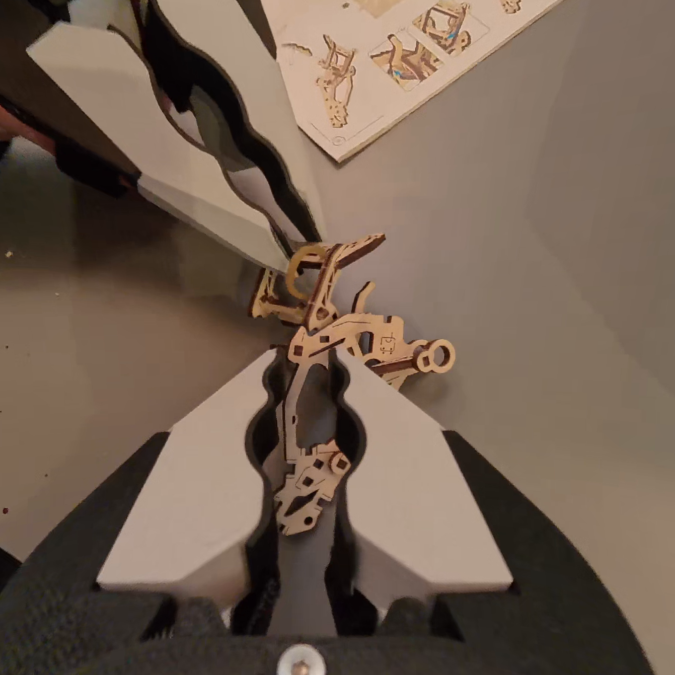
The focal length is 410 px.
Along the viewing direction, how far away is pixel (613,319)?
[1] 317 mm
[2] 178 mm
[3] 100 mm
[2]

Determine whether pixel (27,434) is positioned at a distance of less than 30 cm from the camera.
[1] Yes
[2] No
[1]

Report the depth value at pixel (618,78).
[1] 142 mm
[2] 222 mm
[2]

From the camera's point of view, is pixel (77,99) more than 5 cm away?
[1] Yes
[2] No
[1]

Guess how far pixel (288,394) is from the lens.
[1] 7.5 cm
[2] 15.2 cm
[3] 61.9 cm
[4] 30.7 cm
[2]

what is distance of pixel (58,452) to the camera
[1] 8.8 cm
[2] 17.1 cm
[2]

